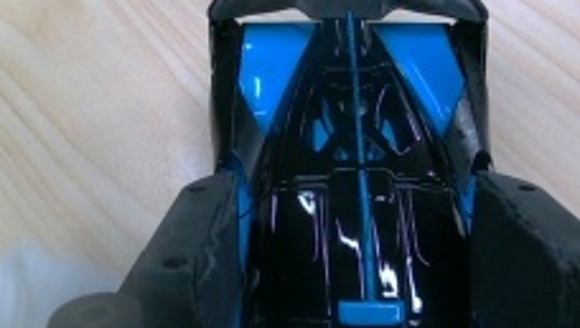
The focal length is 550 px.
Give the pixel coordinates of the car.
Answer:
(354, 174)

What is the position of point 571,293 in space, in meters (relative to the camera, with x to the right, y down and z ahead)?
(0.034, 0.016, 0.065)

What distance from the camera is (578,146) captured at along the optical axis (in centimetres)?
15.1

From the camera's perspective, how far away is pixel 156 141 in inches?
6.09

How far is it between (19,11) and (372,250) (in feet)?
0.508

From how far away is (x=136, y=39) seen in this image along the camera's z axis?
0.177 metres

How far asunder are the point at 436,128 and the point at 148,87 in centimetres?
9.3

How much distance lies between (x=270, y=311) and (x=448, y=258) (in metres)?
0.030

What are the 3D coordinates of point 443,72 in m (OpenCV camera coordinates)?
(0.033, -0.019, 0.117)

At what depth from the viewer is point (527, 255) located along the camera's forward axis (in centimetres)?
7.3

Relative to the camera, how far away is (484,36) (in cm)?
12.5

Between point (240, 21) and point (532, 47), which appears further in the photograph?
point (532, 47)

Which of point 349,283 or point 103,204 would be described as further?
point 103,204

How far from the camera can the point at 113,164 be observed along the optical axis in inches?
5.94

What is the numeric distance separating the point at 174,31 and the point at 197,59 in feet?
0.049

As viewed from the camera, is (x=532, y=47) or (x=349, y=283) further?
(x=532, y=47)

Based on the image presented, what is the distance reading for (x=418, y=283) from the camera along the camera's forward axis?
3.37 inches

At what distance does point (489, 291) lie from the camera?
8.2 cm
